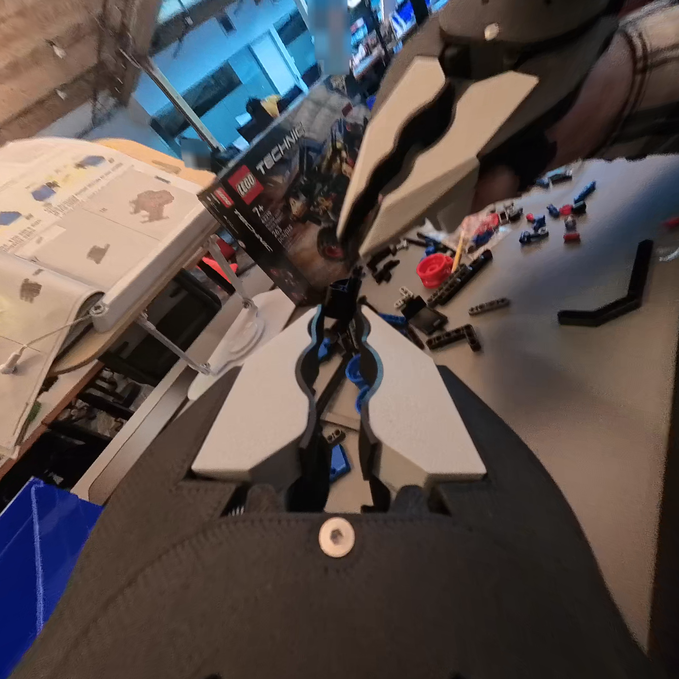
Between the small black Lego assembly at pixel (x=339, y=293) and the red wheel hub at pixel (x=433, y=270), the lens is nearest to the small black Lego assembly.
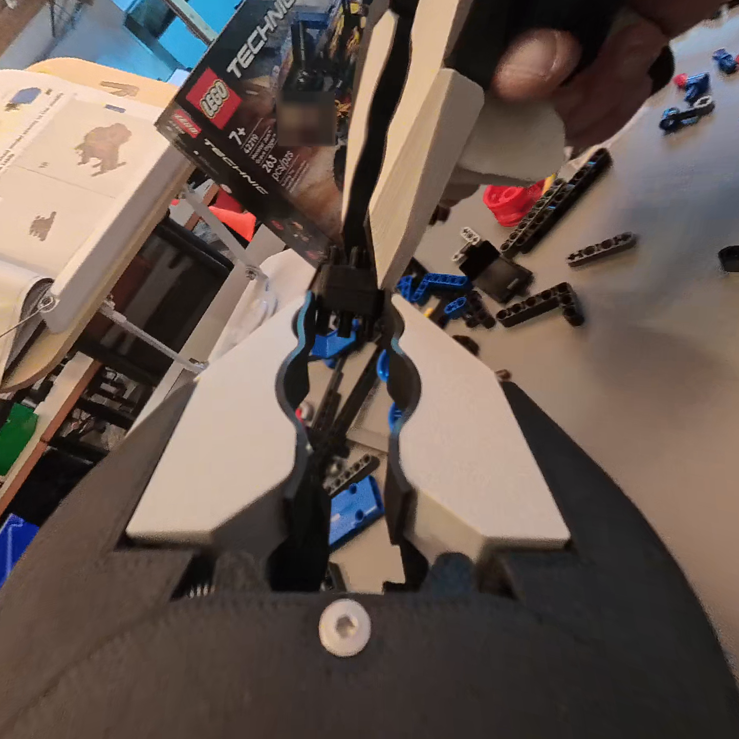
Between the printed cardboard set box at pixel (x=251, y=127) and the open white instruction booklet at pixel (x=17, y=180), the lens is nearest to the printed cardboard set box.
